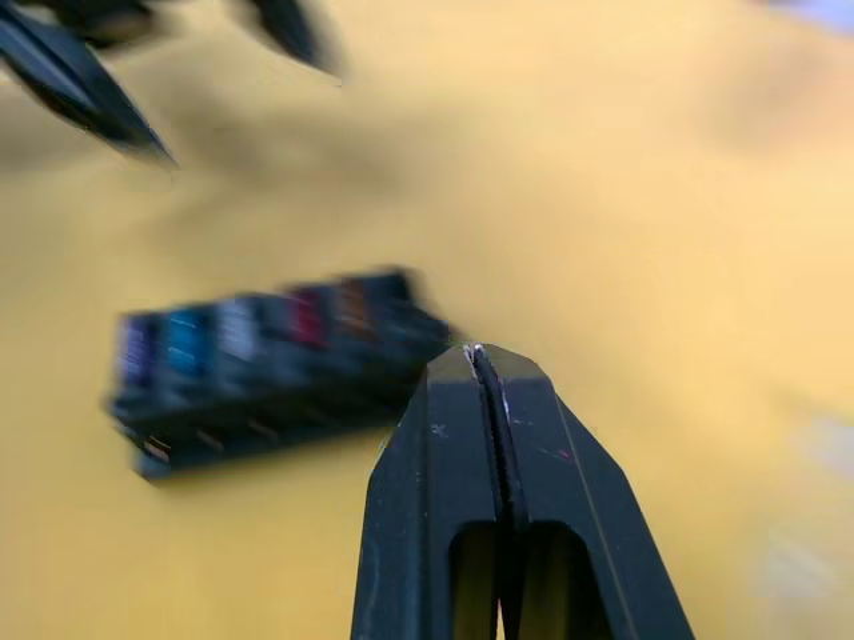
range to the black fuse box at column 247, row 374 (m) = 0.150
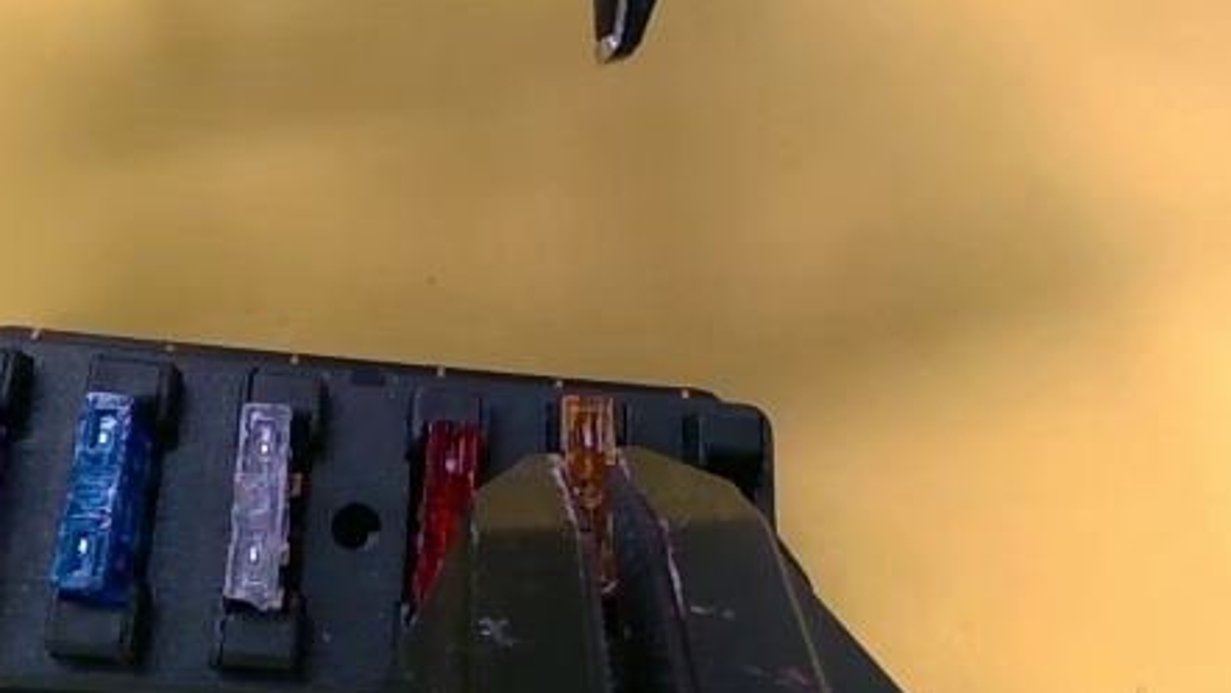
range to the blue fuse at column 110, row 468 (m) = 0.115
